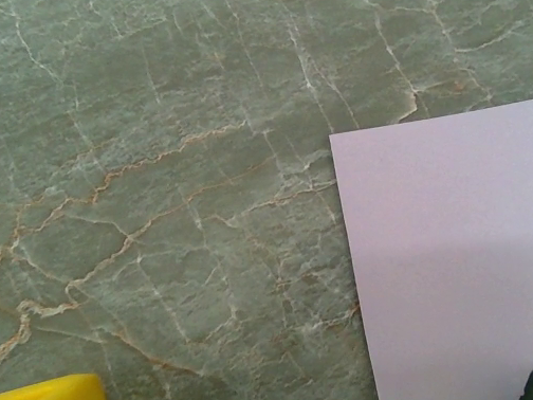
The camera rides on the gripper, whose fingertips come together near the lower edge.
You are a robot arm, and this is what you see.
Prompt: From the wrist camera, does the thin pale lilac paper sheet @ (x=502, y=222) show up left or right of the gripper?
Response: right

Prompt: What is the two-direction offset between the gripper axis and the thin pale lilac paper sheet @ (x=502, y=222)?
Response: 1.7 in right; 1.3 in up

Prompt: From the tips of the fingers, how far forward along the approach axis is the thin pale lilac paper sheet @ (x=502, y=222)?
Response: about 0.8 in

